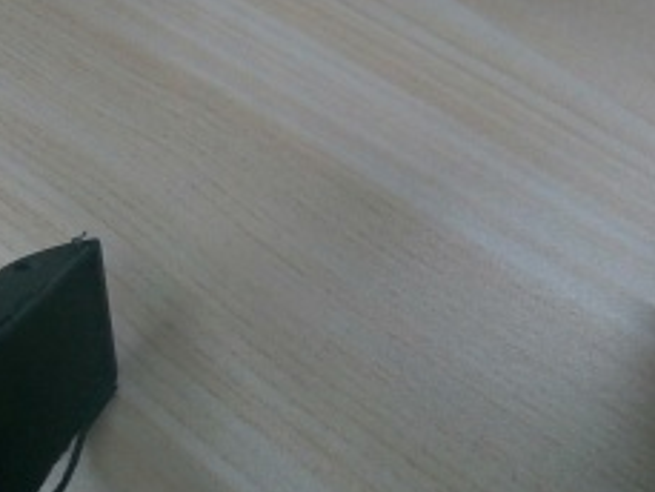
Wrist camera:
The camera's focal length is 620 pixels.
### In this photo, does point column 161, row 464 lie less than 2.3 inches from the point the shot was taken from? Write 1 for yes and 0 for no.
0

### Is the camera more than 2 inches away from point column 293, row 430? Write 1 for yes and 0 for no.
1

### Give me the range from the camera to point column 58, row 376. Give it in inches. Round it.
3 inches

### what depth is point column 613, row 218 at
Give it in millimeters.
107 millimeters

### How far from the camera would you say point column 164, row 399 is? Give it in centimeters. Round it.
10 centimeters

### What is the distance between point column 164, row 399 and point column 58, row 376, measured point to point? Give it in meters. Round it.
0.03 meters

